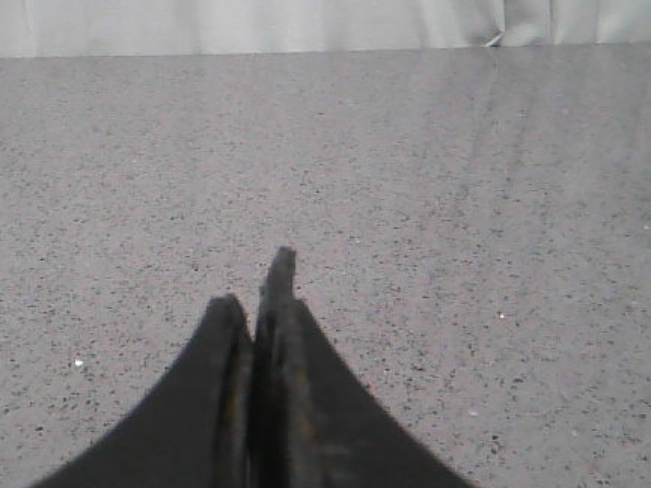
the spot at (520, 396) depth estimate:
36.8 centimetres
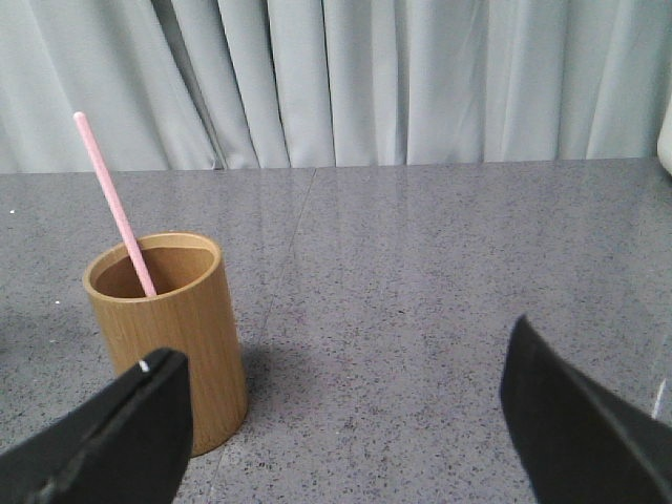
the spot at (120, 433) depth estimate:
8.4 centimetres
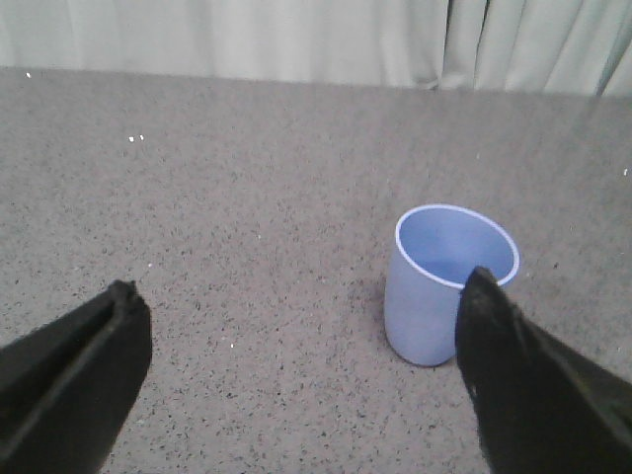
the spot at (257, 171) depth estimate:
53.8 centimetres
